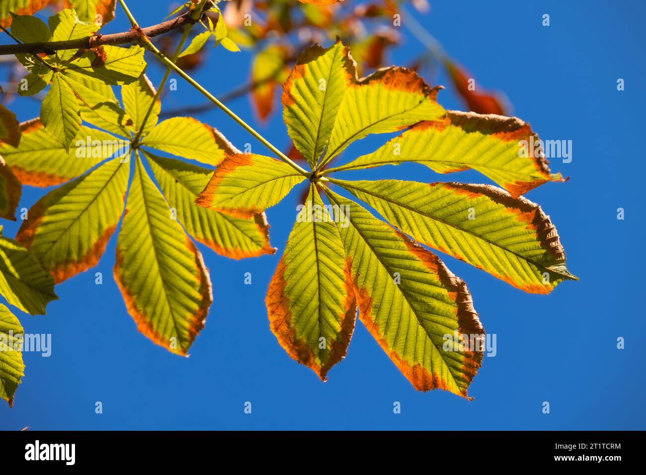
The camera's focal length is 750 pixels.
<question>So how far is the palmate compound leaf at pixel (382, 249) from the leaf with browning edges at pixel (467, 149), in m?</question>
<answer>roughly 0.073 meters</answer>
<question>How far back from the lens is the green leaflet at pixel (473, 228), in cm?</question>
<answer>roughly 40.9 centimeters</answer>
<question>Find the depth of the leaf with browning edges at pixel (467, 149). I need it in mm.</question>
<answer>roughly 402 millimeters</answer>
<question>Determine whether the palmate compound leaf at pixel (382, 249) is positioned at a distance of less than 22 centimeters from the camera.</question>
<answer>no</answer>
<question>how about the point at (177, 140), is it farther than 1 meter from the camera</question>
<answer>no</answer>
